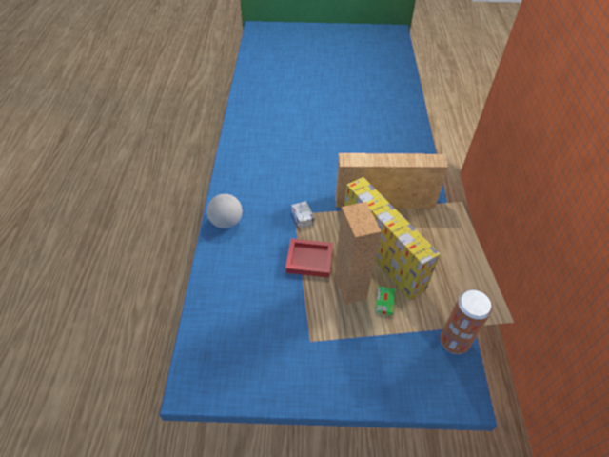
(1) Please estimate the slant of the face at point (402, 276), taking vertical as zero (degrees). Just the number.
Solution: 0
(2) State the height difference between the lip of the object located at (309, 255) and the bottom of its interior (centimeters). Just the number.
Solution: 1
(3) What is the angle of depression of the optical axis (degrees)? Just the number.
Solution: 50
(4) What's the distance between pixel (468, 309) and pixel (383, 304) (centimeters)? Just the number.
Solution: 18
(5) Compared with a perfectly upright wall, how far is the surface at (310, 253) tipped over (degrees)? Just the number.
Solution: 90
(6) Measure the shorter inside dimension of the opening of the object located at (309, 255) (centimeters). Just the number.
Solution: 6
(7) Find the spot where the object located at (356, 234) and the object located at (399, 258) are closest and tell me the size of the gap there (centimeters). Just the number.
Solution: 5
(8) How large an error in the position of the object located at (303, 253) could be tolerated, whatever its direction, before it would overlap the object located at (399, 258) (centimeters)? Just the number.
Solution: 5
